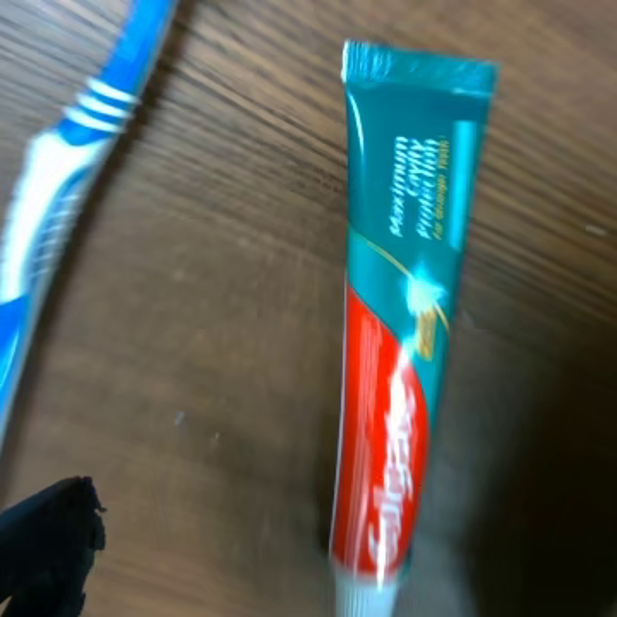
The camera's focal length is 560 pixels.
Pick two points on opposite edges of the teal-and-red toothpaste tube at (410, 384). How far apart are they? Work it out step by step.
True size ≈ 13.1 cm
Endpoints: (405, 570), (419, 52)
Apparent size = sqrt((419 - 405)^2 + (570 - 52)^2) = 518 px
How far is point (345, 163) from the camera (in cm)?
13.4
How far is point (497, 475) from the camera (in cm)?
17.0
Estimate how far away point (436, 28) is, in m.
0.127
